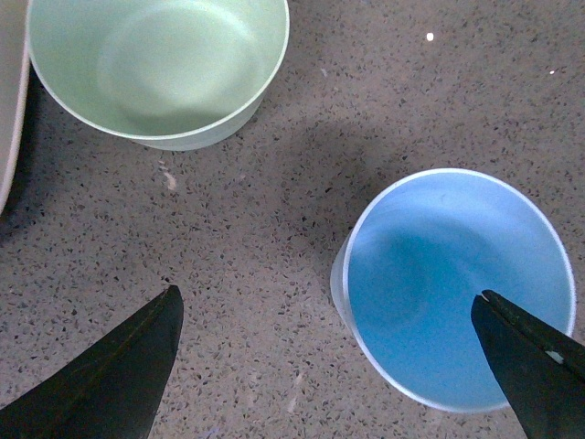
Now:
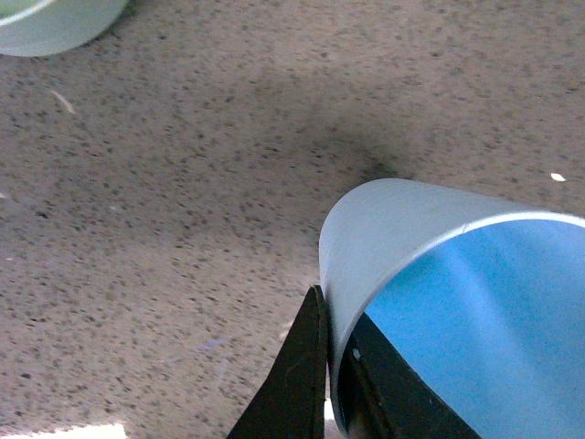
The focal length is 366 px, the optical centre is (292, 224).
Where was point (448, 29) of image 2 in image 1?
[502, 142]
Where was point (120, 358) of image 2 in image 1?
[222, 417]
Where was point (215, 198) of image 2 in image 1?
[314, 271]
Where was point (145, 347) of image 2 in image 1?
[246, 407]
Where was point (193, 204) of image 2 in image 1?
[295, 276]
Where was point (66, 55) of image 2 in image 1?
[198, 150]
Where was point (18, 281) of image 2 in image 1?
hidden
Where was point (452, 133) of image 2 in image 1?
hidden
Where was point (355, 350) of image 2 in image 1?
on the gripper
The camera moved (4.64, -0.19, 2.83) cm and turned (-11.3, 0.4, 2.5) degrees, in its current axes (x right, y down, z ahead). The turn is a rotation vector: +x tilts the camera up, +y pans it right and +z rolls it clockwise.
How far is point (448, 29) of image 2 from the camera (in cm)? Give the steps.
Same point in image 1: (502, 142)
Lens distortion: small
With the camera's turn undone = (502, 142) rotated by (11.3, -0.4, -2.5) degrees = (508, 52)
Shift in x = 508 − 448 = 60 px
Pixels from centre = 508 − 292 = 216 px
Depth = (focal length × move right − pixels from centre × move ahead) ÷ shift = (366 × 4.64 − 216 × 2.83) ÷ 60 = (1698.24 − 611.28) ÷ 60 = 1086.96 ÷ 60 = 18.1 cm
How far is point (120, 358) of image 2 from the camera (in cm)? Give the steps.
Same point in image 1: (222, 417)
Lens distortion: small
With the camera's turn undone = (222, 417) rotated by (11.3, -0.4, -2.5) degrees = (231, 335)
Shift in x = 231 − 120 = 111 px
Pixels from centre = 231 − 292 = -61 px
Depth = (focal length × move right − pixels from centre × move ahead) ÷ shift = (366 × 4.64 − (-61) × 2.83) ÷ 111 = (1698.24 − (-172.63)) ÷ 111 = 1870.87 ÷ 111 = 16.9 cm
